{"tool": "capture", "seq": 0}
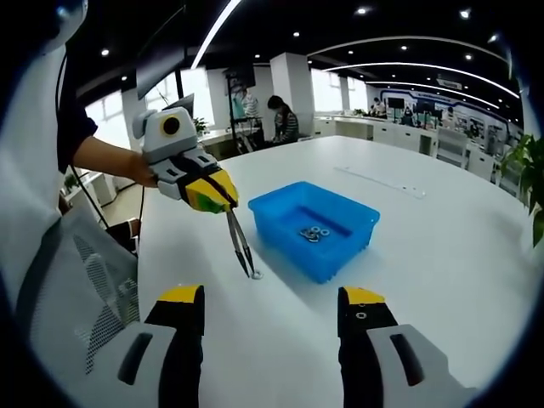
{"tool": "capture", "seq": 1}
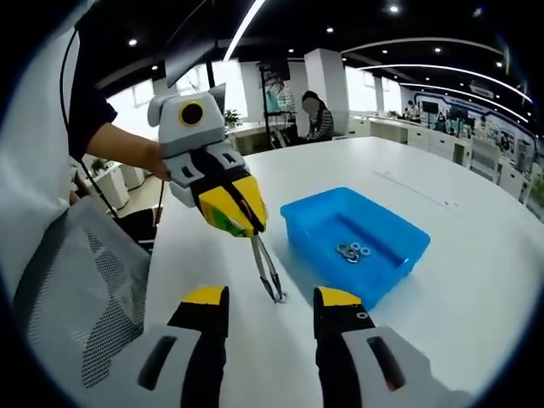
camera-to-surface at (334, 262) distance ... 0.5 feet
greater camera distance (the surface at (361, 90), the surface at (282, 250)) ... the surface at (361, 90)
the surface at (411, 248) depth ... 0.6 feet
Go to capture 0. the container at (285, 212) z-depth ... 1.1 feet
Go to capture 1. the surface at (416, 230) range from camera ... 0.5 feet
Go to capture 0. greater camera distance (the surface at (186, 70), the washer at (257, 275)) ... the surface at (186, 70)
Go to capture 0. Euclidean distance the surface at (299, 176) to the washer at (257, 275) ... 1.1 feet
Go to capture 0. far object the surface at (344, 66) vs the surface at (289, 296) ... the surface at (344, 66)
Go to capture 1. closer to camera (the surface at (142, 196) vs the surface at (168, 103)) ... the surface at (168, 103)
